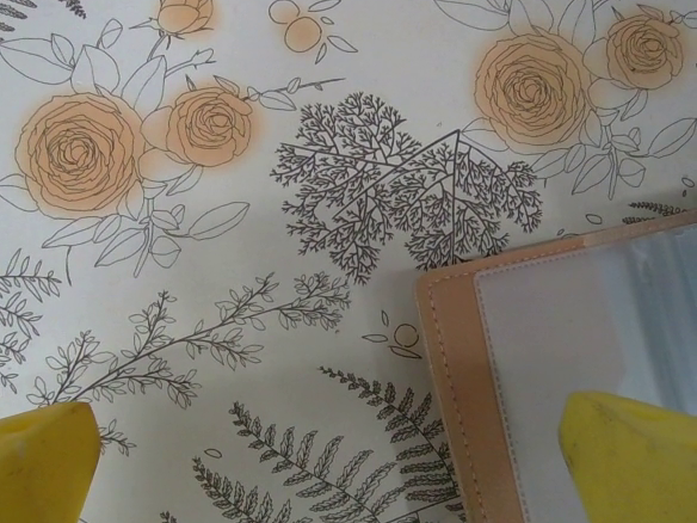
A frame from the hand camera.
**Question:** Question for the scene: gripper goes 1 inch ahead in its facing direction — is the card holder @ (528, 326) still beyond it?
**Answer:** yes

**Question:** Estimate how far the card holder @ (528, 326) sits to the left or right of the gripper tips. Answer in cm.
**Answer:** 6.4 to the right

